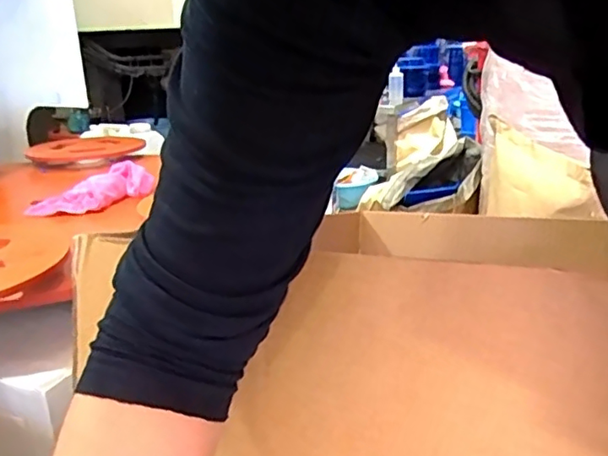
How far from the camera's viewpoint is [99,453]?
271mm

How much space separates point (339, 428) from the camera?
33.7cm

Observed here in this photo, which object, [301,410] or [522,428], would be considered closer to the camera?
[522,428]

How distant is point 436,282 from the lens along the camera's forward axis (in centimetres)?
30.9

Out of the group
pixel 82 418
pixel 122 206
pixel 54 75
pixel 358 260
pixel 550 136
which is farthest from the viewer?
pixel 550 136

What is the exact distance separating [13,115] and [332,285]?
50.70 inches

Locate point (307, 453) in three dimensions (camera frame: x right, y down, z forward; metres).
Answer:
(0.002, 0.135, 0.347)

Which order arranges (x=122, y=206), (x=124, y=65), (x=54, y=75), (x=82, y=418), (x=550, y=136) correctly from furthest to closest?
1. (x=124, y=65)
2. (x=550, y=136)
3. (x=54, y=75)
4. (x=122, y=206)
5. (x=82, y=418)

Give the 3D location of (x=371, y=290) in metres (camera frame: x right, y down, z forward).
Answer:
(0.038, 0.035, 0.324)

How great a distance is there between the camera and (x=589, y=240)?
2.493 ft

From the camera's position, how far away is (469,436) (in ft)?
0.98

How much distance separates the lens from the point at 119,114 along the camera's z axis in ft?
8.49

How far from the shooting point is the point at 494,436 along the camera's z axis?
0.29 m

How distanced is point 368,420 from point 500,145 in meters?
1.27

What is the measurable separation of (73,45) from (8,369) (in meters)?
0.88

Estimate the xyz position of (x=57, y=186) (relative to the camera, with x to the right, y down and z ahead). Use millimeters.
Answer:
(-518, -88, 1217)

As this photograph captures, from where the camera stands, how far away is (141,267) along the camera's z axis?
287 mm

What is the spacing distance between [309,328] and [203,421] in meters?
0.08

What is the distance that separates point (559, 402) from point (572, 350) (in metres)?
0.03

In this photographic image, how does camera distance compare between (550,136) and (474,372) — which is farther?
(550,136)

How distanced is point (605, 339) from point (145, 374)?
223 mm

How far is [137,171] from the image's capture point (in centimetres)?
102.8
